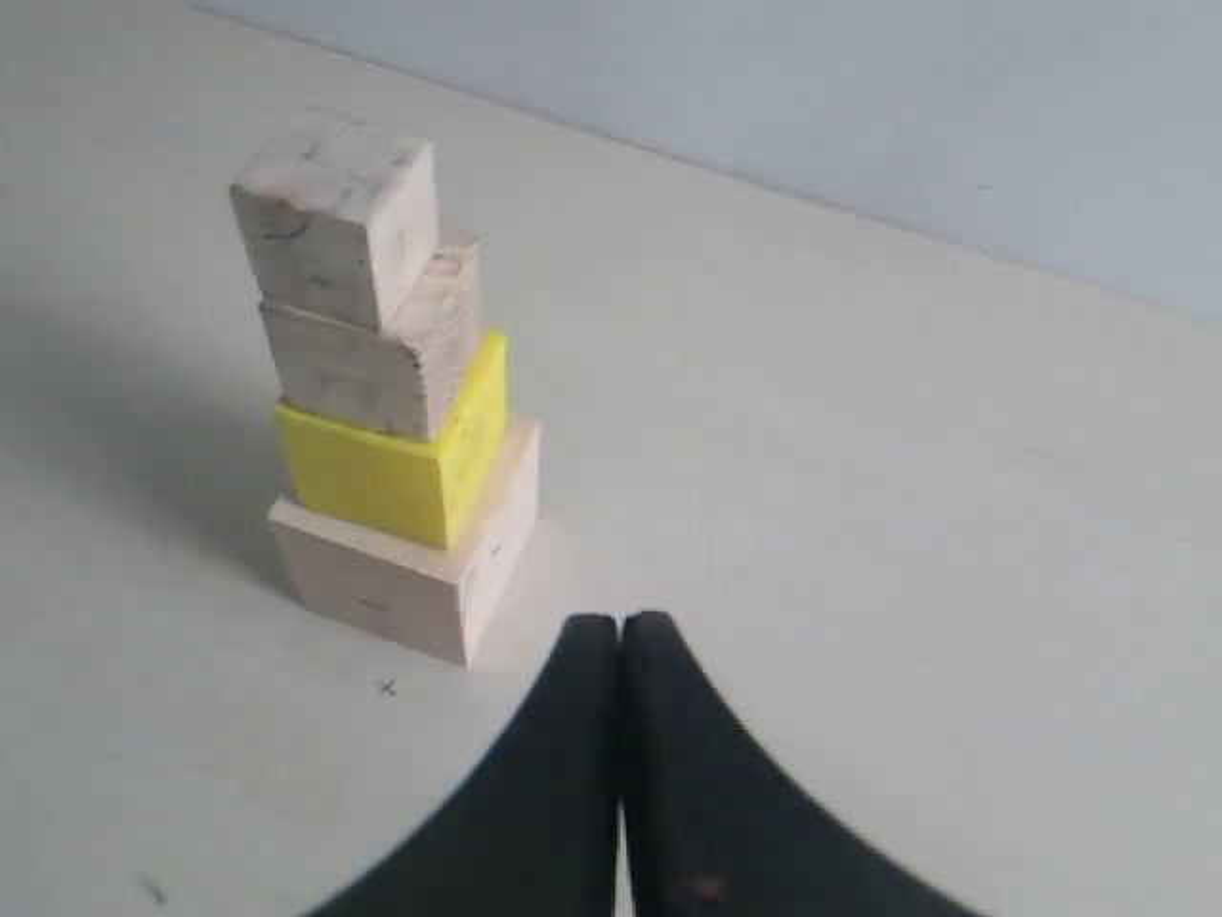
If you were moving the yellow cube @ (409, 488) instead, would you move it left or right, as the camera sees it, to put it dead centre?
right
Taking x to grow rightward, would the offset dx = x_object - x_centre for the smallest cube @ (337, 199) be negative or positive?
negative
